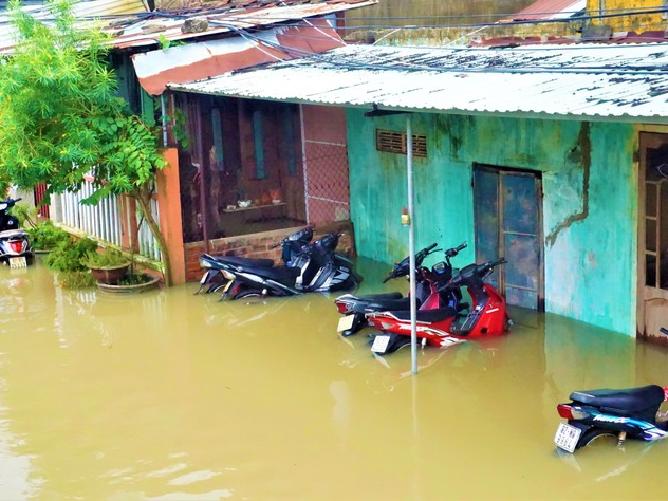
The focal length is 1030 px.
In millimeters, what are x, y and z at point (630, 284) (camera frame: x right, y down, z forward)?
(2693, 312, 9428)

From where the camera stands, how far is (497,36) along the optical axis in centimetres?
1233

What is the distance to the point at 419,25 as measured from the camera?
13806 millimetres

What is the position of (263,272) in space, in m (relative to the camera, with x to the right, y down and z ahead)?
(-0.80, 0.25, 11.64)

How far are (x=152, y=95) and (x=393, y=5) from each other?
4057mm

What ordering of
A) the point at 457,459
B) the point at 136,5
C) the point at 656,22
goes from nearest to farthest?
the point at 457,459 < the point at 656,22 < the point at 136,5

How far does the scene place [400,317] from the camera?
9538 millimetres

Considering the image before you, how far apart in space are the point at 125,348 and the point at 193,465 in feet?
10.4

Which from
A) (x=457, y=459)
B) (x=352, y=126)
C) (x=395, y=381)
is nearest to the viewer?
(x=457, y=459)

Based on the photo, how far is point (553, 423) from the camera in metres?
7.70

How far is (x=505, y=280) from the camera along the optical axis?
1096 centimetres

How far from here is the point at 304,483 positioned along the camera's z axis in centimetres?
682

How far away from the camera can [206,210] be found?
12.6 meters

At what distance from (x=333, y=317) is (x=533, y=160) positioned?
104 inches

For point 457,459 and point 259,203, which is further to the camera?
point 259,203

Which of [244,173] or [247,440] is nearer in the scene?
[247,440]

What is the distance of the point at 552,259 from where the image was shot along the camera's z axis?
10.3m

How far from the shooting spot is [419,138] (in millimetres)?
12121

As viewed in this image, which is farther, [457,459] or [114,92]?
[114,92]

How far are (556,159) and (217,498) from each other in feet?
17.1

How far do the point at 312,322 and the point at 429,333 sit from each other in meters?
1.67

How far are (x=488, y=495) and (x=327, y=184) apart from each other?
740 centimetres

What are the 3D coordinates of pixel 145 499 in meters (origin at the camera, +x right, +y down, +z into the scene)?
(-1.23, 1.62, 6.67)
